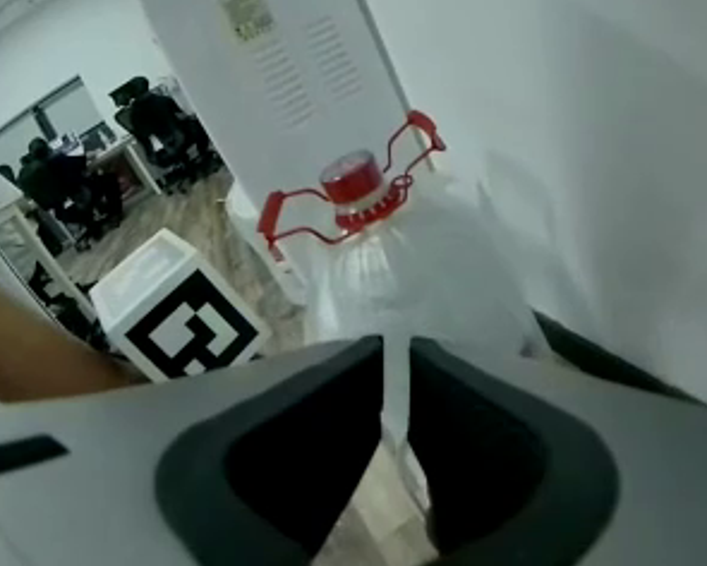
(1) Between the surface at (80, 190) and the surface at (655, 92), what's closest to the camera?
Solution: The surface at (655, 92), by the look of it.
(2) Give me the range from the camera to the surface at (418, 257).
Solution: Approximately 1.2 ft.
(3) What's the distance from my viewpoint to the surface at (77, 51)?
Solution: Maybe 9.7 ft.
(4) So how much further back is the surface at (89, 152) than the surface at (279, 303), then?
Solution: About 7.5 ft further away.
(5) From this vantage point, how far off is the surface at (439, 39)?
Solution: The depth is 1.2 ft.
